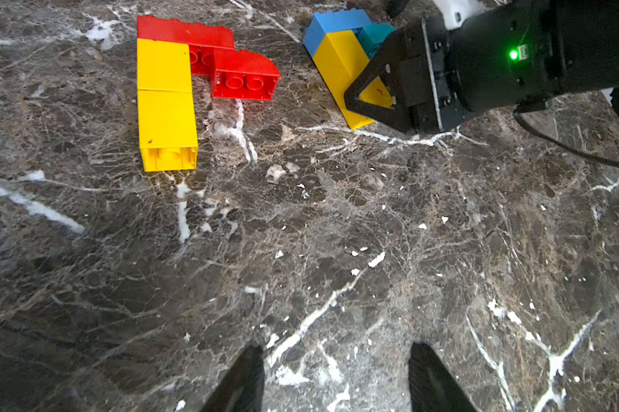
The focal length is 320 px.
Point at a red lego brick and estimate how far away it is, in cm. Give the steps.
Position in the image: (246, 73)
Edge pixels: (213, 73), (280, 77)
Apparent size = √((280 − 213)² + (77 − 73)²) = 67 px
Actual size ≈ 4.8 cm
Distance = focal length × actual size / apparent size = 320 × 4.8 / 67 = 22.9 cm
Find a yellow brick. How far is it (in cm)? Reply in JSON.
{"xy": [341, 59], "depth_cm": 28.0}
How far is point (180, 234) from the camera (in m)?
0.20
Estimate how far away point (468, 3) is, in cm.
21.7
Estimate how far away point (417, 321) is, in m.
0.25
